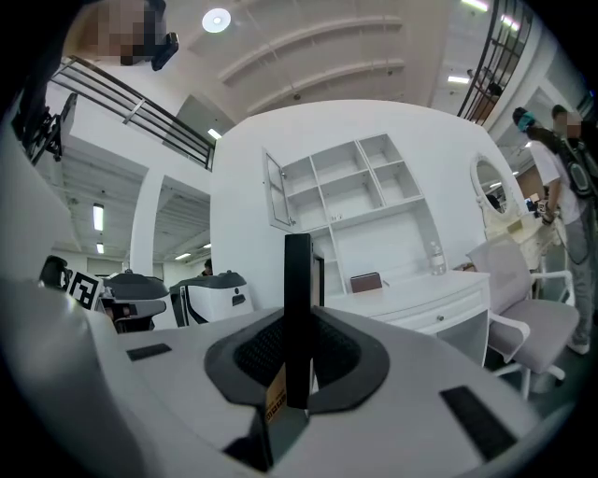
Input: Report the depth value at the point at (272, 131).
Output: 5ft
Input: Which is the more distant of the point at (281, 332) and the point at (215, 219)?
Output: The point at (215, 219)
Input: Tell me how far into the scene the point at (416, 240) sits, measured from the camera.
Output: 3ft
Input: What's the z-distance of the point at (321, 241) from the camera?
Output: 4ft
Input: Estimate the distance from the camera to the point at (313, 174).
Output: 4ft
